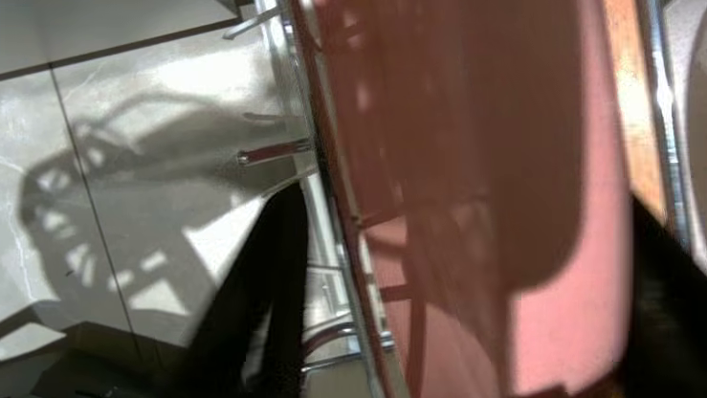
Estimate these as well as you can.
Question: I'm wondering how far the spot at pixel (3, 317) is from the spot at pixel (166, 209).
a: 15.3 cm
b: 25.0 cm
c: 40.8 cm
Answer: b: 25.0 cm

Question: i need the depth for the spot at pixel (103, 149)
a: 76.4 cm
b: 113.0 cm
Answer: a: 76.4 cm

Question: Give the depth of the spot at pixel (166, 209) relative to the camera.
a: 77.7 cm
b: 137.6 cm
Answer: a: 77.7 cm

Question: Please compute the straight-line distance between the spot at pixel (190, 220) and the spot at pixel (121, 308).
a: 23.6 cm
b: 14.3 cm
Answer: b: 14.3 cm

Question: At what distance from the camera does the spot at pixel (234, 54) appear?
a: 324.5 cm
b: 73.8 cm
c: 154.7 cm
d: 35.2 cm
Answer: b: 73.8 cm

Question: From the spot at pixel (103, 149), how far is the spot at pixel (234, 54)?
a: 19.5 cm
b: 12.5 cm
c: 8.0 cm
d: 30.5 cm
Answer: a: 19.5 cm

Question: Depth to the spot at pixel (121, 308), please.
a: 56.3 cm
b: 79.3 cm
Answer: b: 79.3 cm

